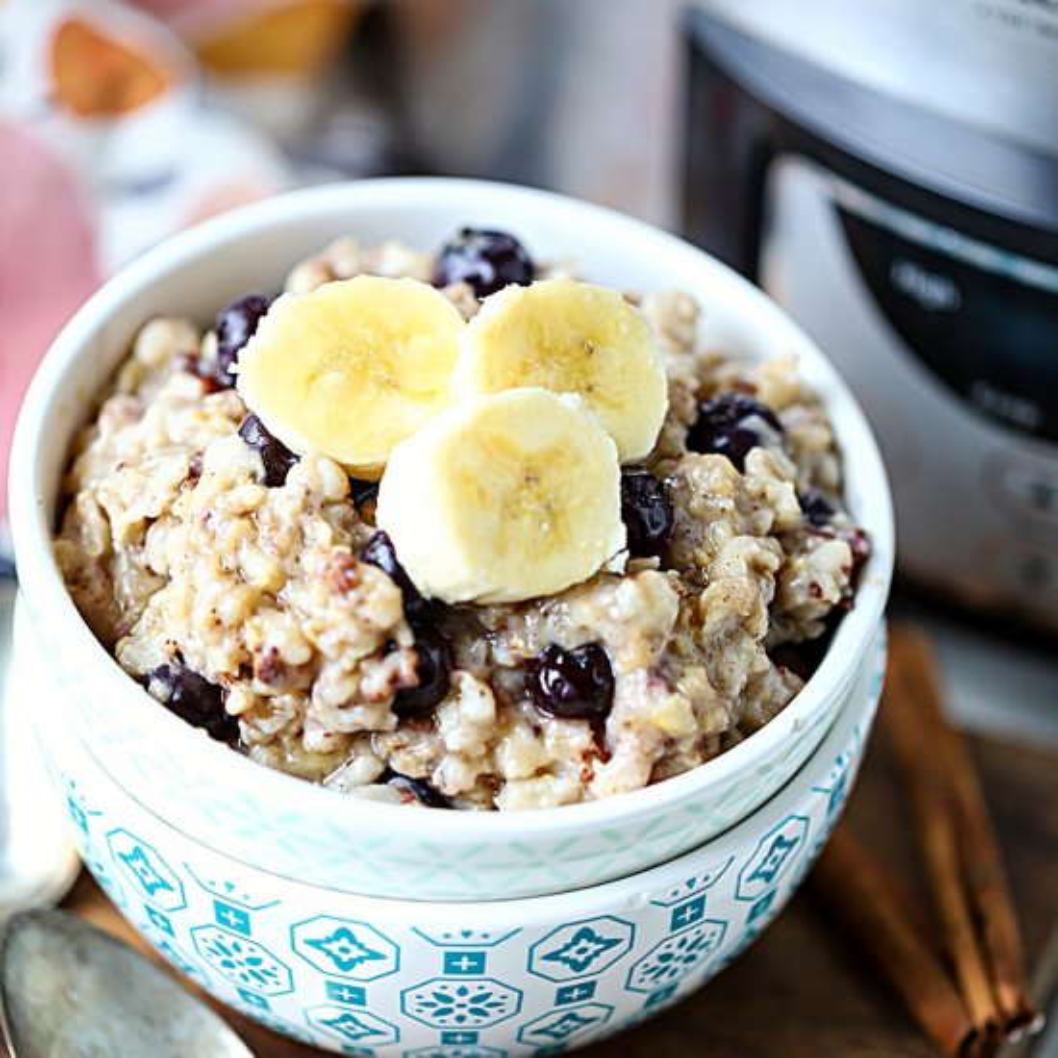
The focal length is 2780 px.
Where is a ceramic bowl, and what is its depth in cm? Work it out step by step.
Pixel: (333, 818)
Edges: (33, 387), (810, 749)
Apparent span = √((810 - 33)² + (749 - 387)²) = 857 px
Actual span ≈ 11.6 cm
Distance = focal length · actual span / apparent span = 2780 · 11.6 / 857 = 37.6 cm
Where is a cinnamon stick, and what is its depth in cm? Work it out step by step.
Pixel: (955, 843)
Edges: (897, 628), (1008, 1035)
Apparent span = √((1008 - 897)² + (1035 - 628)²) = 422 px
Actual span ≈ 7.1 cm
Distance = focal length · actual span / apparent span = 2780 · 7.1 / 422 = 46.8 cm
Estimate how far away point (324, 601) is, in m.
0.363
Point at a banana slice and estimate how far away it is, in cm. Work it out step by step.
Pixel: (504, 499)
Edges: (381, 528), (620, 472)
Apparent span = √((620 - 381)² + (528 - 472)²) = 245 px
Actual span ≈ 3.2 cm
Distance = focal length · actual span / apparent span = 2780 · 3.2 / 245 = 36.3 cm
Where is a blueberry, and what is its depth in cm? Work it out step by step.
Pixel: (483, 262)
Edges: (437, 260), (531, 262)
Apparent span = √((531 - 437)² + (262 - 260)²) = 94 px
Actual span ≈ 1.4 cm
Distance = focal length · actual span / apparent span = 2780 · 1.4 / 94 = 41.4 cm
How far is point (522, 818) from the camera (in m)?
0.361
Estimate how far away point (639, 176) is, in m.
0.594
